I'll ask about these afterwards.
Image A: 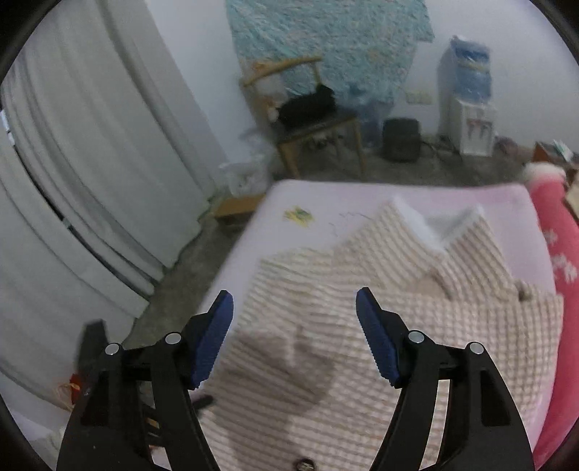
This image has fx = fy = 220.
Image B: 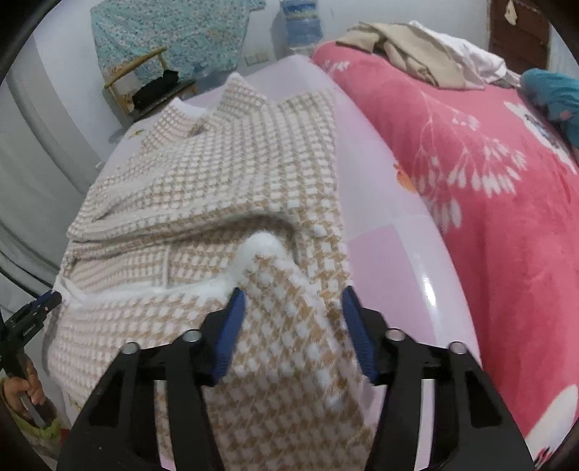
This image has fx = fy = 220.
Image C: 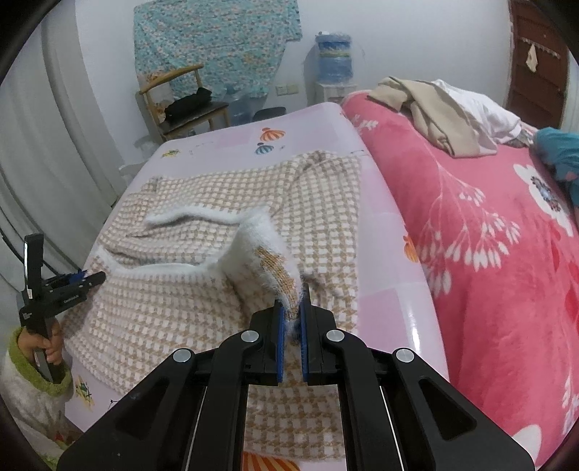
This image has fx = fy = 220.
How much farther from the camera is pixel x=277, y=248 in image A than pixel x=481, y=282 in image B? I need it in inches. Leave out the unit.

9.5

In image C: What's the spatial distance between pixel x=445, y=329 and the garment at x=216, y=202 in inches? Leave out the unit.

11.4

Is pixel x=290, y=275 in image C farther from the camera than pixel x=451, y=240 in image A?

No

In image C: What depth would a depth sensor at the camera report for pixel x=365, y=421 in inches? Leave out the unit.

1.6

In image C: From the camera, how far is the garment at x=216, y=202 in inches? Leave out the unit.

10.4

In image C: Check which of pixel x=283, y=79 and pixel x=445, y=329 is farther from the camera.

pixel x=283, y=79

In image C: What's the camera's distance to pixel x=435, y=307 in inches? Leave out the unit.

7.0

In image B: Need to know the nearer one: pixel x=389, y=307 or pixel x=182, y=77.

pixel x=389, y=307

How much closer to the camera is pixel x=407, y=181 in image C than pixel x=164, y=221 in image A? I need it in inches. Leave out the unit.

32.5

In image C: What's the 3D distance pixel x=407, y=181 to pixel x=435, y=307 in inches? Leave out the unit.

6.6

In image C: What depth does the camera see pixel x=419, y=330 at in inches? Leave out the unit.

6.5

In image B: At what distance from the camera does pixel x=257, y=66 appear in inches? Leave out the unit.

48.3

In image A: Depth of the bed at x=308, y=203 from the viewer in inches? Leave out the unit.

16.2

